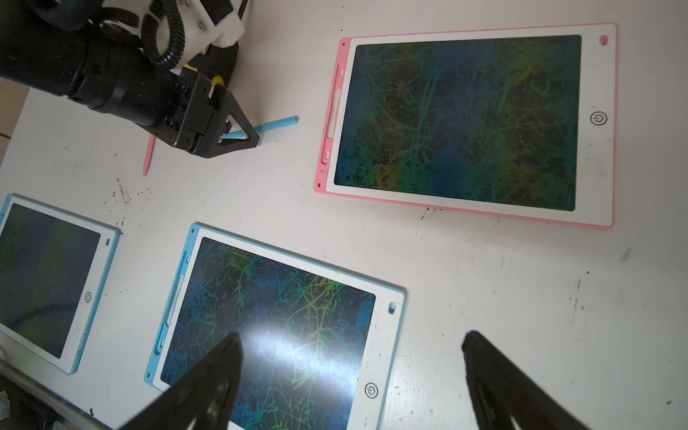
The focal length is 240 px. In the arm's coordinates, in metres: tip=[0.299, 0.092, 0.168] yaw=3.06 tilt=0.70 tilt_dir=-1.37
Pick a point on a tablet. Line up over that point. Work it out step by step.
Tablet: pixel (314, 318)
Where the gripper would land: (382, 298)
Error right in the image ≈ -0.074 m
Error up in the image ≈ -0.023 m
Image right, in the arm's axes = (cos(yaw), sin(yaw)) = (cos(3.06), sin(3.06)) = (-0.997, 0.082)
Image up, in the arm's axes = (-sin(yaw), cos(yaw)) = (-0.082, -0.997)
Move = error right * image right + error up * image up = -0.074 * (-0.997, 0.082) + (-0.023) * (-0.082, -0.997) = (0.076, 0.017) m
New position = tip + move = (0.299, 0.092) + (0.076, 0.017) = (0.375, 0.109) m
Length of the move = sqrt(0.076^2 + 0.017^2) = 0.078 m
Lined up already (within 0.02 m)? 0.078 >= 0.02, so no
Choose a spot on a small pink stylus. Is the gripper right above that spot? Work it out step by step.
Small pink stylus: pixel (149, 151)
Where the gripper would land: (382, 298)
Error right in the image ≈ -0.338 m
Error up in the image ≈ 0.179 m
Image right, in the arm's axes = (cos(yaw), sin(yaw)) = (cos(3.06), sin(3.06)) = (-0.997, 0.082)
Image up, in the arm's axes = (-sin(yaw), cos(yaw)) = (-0.082, -0.997)
Move = error right * image right + error up * image up = -0.338 * (-0.997, 0.082) + 0.179 * (-0.082, -0.997) = (0.322, -0.206) m
New position = tip + move = (0.299, 0.092) + (0.322, -0.206) = (0.621, -0.114) m
Length of the move = sqrt(0.322^2 + (-0.206)^2) = 0.382 m
Lined up (within 0.02 m)? 0.382 >= 0.02, so no
